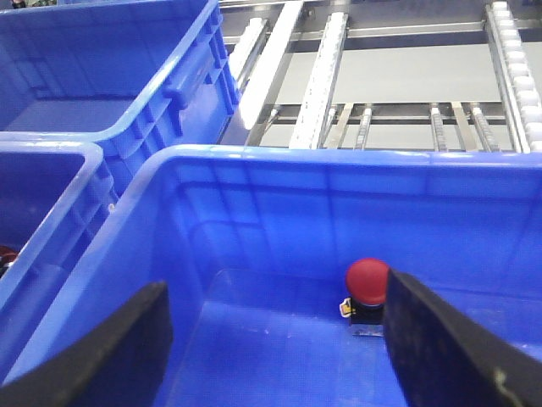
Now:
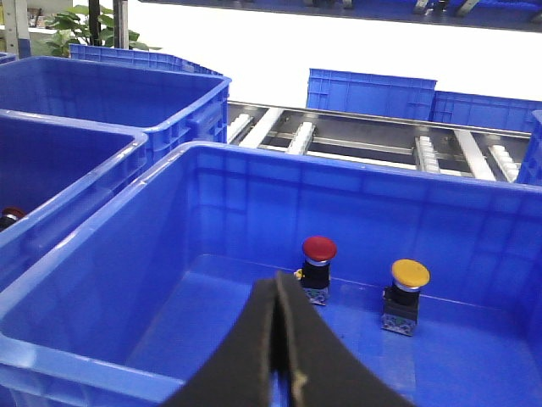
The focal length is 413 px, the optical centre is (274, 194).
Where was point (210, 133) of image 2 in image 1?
[206, 84]
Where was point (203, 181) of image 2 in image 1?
[194, 195]
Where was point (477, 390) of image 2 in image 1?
out of view
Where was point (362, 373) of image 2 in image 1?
on the gripper
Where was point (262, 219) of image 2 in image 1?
[286, 231]
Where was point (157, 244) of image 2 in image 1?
hidden
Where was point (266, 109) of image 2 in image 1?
[281, 6]
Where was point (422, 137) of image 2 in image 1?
[495, 4]
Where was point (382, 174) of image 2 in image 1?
[459, 169]
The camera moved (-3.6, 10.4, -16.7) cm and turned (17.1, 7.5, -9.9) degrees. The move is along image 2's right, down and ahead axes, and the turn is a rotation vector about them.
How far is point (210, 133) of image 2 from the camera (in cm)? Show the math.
Match in image 1: (206, 84)
Lens distortion: small
With the camera's turn undone = (206, 84) rotated by (-17.1, -7.5, 9.9) degrees = (162, 194)
Shift in y = 194 − 133 = 61 px
Pixels from centre = 194 − 194 = 0 px
Depth = (focal length × move down − pixels from centre × move ahead) ÷ shift = (413 × 10.4 − 0 × (-16.7)) ÷ 61 = (4295.2 − 0) ÷ 61 = 4295.2 ÷ 61 = 70.4 cm
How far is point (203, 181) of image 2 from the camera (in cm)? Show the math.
Match in image 1: (194, 195)
Lens distortion: small
With the camera's turn undone = (194, 195) rotated by (-17.1, -7.5, 9.9) degrees = (121, 304)
Shift in y = 304 − 181 = 123 px
Pixels from centre = 304 − 194 = 110 px
Depth = (focal length × move down − pixels from centre × move ahead) ÷ shift = (413 × 10.4 − 110 × (-16.7)) ÷ 123 = (4295.2 − (-1837)) ÷ 123 = 6132.2 ÷ 123 = 49.9 cm
